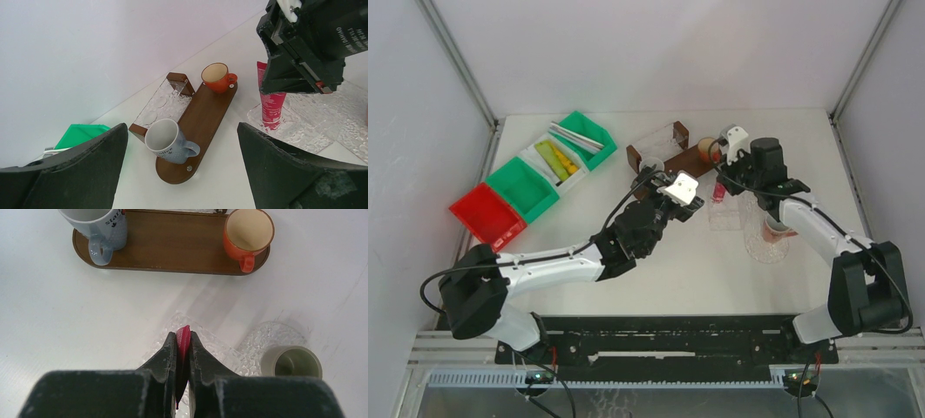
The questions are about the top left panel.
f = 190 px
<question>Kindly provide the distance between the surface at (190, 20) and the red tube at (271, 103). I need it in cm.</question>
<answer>40.9 cm.</answer>
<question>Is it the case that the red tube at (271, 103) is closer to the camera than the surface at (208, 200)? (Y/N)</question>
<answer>Y.</answer>
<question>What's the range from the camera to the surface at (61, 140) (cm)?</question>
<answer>51.6 cm.</answer>
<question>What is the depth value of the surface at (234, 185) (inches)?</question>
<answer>13.7 in.</answer>
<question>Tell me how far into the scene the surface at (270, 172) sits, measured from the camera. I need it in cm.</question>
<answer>9.4 cm.</answer>
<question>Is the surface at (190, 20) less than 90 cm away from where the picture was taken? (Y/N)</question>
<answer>Y.</answer>
